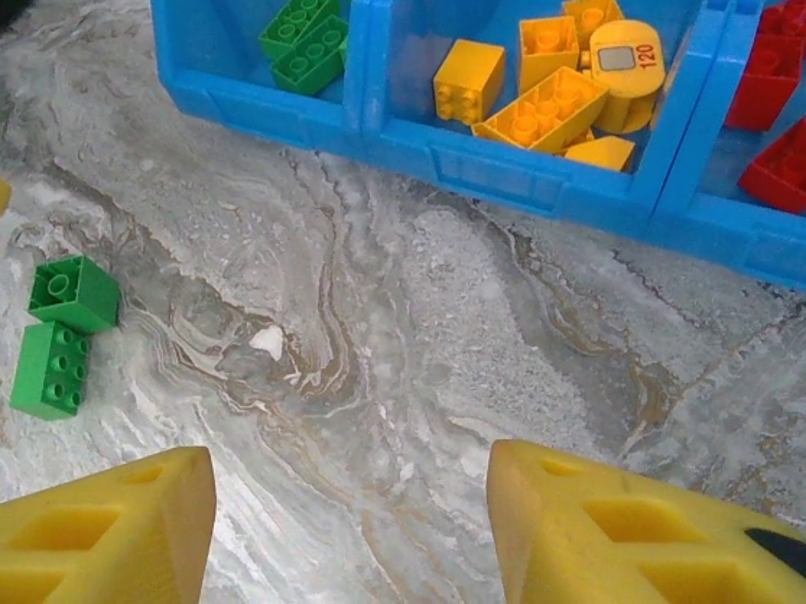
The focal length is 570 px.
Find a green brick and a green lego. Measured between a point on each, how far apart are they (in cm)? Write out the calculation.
Green brick: at (312, 65), depth ≈ 39.9 cm
Green lego: at (75, 294), depth ≈ 32.7 cm
Difference in the image plane ≈ 20.7 cm
Depth difference = 39.9 − 32.7 = 7.2 cm
Straight-line distance = √(difference in the image plane² + depth difference²) = √(20.7² + 7.2²) = 21.9 cm
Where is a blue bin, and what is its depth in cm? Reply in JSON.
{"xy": [705, 217], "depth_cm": 24.6}
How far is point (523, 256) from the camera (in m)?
0.316
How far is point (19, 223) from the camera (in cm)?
41.2
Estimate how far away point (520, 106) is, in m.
0.312
